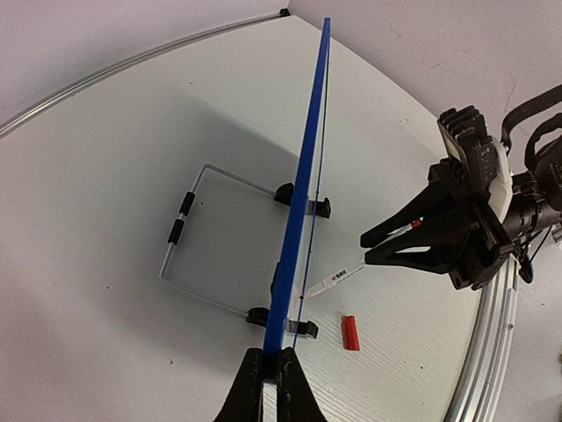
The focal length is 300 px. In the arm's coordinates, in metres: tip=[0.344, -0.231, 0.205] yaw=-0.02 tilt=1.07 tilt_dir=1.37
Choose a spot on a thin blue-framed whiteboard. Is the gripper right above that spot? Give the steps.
Thin blue-framed whiteboard: pixel (299, 232)
Going straight down, the gripper lands at: (210, 372)
Offset right in the image ≈ 0.005 m
Offset up in the image ≈ 0.043 m
Image right, in the arm's axes = (cos(yaw), sin(yaw)) = (cos(-0.02), sin(-0.02)) = (1.000, -0.020)
Image up, in the arm's axes = (-sin(yaw), cos(yaw)) = (0.020, 1.000)
Move = offset right × image right + offset up × image up = 0.005 × (1.000, -0.020) + 0.043 × (0.020, 1.000) = (0.006, 0.043) m
Goal = tip + move = (0.344, -0.231) + (0.006, 0.043) = (0.350, -0.188) m
Length of the move = √(0.006² + 0.043²) = 0.043 m
Lined up (within 0.02 m)? 0.043 ≥ 0.02, so no
